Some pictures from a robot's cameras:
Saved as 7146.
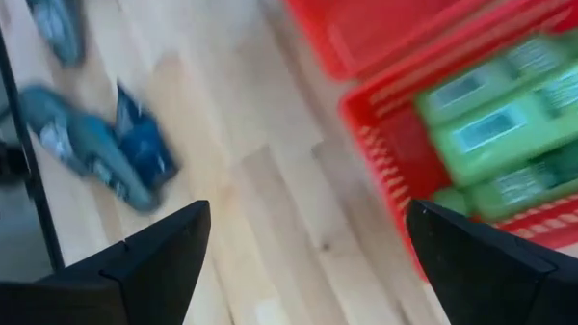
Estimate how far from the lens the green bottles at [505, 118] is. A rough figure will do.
0.16 m
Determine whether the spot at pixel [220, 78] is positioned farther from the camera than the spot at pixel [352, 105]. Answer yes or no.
Yes
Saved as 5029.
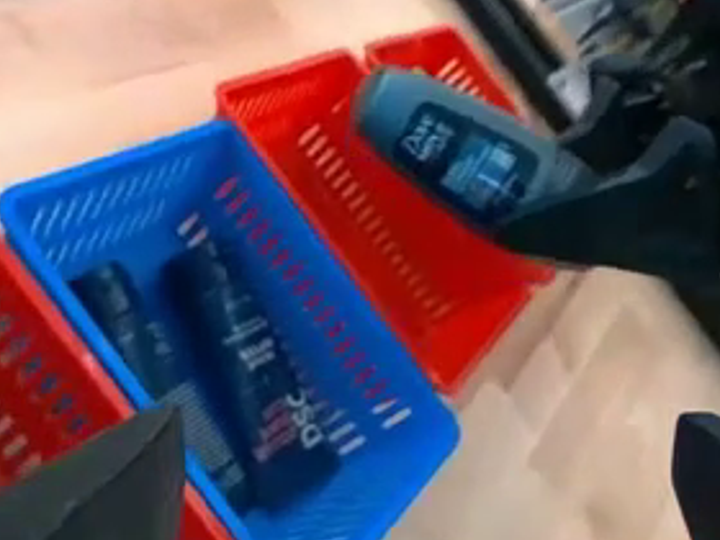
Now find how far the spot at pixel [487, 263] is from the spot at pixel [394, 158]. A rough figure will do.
0.11 m
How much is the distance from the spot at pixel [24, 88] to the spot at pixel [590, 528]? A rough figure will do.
0.35 m
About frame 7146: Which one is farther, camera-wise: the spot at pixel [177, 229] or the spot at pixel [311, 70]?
The spot at pixel [311, 70]
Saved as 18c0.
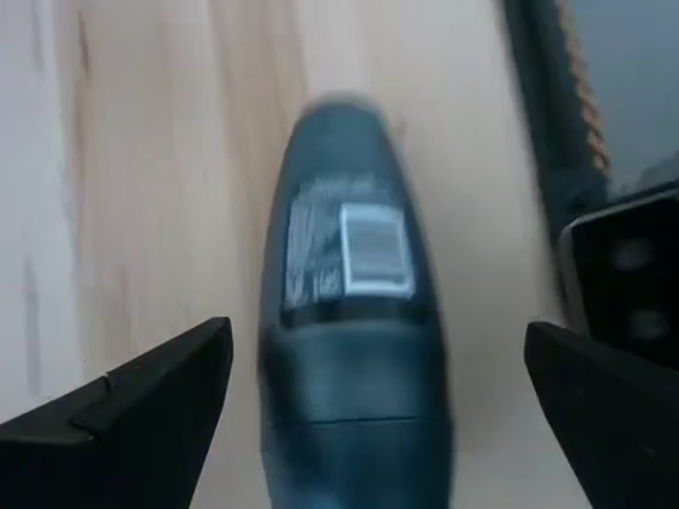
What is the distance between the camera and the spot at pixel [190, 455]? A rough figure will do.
0.08 m
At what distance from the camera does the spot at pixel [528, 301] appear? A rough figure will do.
0.13 m
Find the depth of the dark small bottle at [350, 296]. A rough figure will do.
0.08 m
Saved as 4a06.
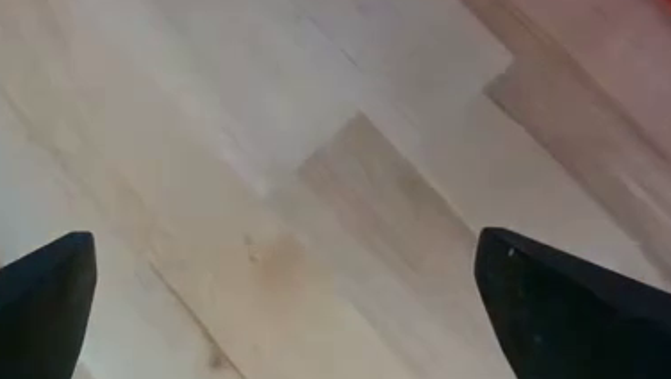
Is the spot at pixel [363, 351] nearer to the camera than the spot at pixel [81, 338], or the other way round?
The spot at pixel [81, 338]
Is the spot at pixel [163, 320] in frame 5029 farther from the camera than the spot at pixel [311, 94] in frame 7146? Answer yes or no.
Yes
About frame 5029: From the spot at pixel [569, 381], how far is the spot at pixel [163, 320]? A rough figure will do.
0.28 m
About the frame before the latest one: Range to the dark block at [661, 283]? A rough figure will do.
0.11 m
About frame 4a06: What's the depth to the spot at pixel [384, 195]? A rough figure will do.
0.19 m
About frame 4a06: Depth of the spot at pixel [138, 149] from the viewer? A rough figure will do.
0.19 m
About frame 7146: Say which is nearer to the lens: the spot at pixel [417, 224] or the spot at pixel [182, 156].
The spot at pixel [417, 224]
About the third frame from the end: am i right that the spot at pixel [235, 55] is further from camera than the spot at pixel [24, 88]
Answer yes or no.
Yes
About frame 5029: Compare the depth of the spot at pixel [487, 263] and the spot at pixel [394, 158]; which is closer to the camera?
The spot at pixel [394, 158]
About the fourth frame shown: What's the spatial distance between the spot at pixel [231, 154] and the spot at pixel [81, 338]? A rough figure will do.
0.10 m
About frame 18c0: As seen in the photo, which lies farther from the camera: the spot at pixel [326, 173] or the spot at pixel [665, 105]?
The spot at pixel [665, 105]
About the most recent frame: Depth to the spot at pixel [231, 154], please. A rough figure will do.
0.19 m
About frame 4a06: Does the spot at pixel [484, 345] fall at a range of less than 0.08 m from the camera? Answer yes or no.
No
